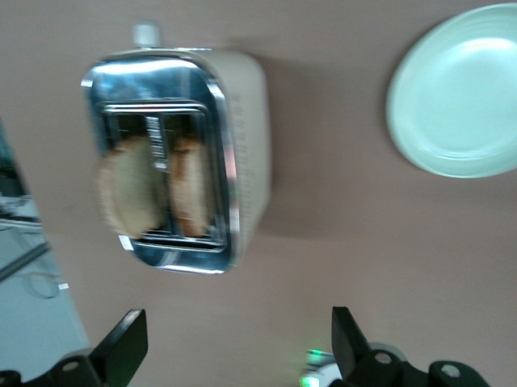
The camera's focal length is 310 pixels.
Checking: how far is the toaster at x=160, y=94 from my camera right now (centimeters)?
28.8 cm
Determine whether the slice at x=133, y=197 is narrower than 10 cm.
Yes
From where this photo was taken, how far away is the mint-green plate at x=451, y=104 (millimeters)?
392 mm
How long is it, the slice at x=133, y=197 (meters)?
0.096 m
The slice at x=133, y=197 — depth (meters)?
0.327 m
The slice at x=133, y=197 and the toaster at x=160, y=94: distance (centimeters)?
11.0 cm
